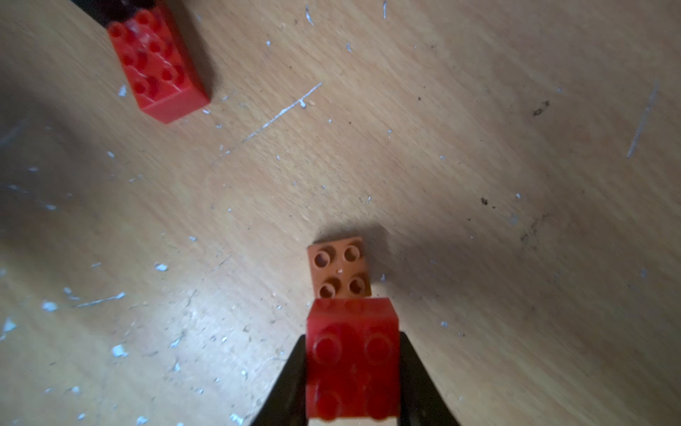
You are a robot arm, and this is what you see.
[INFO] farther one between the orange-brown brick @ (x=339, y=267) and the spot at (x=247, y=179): The spot at (x=247, y=179)
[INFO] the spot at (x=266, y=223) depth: 15.1 centimetres
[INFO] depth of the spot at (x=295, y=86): 15.5 centimetres
